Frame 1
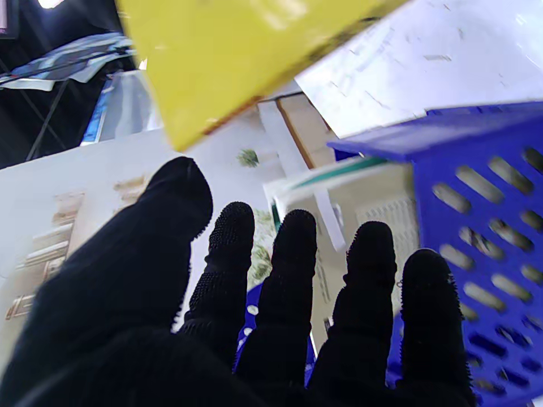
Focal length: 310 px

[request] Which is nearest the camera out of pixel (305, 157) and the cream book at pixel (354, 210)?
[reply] The cream book at pixel (354, 210).
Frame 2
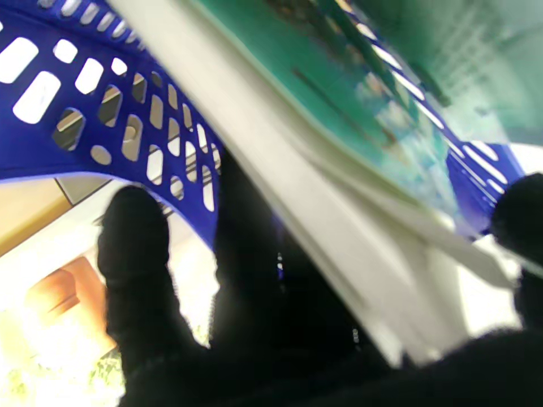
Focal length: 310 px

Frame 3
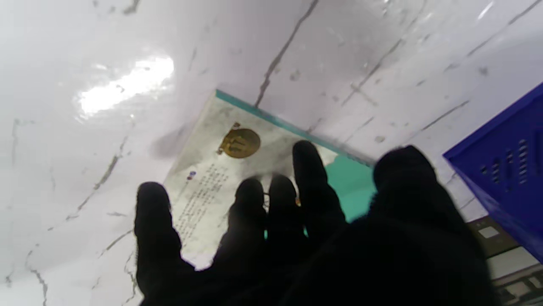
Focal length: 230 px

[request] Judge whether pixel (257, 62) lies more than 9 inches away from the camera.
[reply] No.
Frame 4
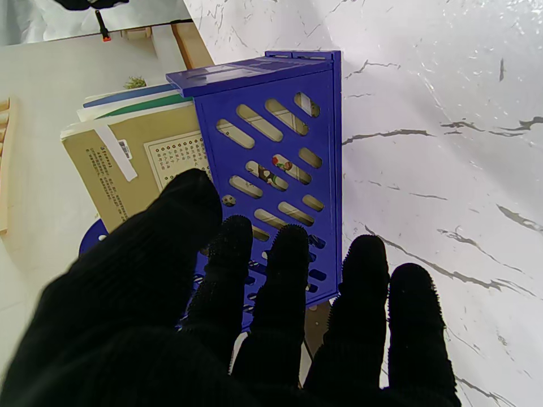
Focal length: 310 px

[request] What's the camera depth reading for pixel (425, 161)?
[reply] 8 inches.
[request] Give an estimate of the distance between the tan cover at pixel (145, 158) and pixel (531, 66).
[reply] 9 inches.
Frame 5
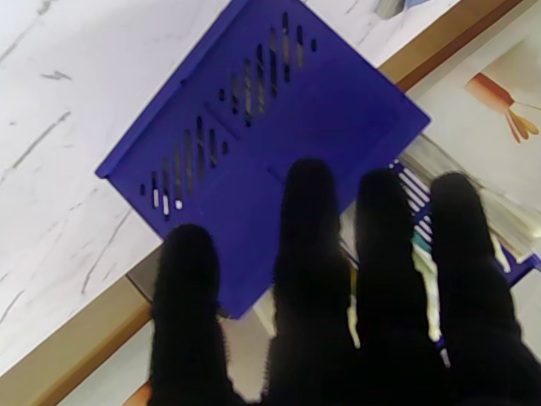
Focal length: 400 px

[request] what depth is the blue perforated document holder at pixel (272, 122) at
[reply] 9 inches.
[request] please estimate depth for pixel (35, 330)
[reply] 18 inches.
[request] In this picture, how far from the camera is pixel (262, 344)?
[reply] 21 inches.
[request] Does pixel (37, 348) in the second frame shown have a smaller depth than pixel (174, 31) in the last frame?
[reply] No.
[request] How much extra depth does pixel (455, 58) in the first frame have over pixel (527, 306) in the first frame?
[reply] 2 inches.
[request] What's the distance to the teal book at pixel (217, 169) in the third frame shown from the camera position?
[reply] 6 inches.
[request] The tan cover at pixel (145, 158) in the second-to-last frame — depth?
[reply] 9 inches.
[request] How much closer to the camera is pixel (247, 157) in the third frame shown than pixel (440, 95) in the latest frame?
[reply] 16 inches.
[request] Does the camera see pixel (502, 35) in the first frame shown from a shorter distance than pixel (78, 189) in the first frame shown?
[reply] Yes.
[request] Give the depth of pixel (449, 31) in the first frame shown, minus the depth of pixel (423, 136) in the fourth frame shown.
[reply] 4 inches.
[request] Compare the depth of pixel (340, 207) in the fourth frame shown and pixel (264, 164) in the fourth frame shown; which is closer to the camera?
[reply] Pixel (264, 164) in the fourth frame shown.
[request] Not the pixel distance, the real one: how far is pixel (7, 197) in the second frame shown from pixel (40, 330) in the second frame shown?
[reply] 7 inches.
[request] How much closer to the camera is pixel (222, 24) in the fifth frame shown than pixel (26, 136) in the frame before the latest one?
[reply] 22 inches.
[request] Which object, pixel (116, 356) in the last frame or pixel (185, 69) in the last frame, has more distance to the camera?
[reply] Pixel (116, 356) in the last frame.
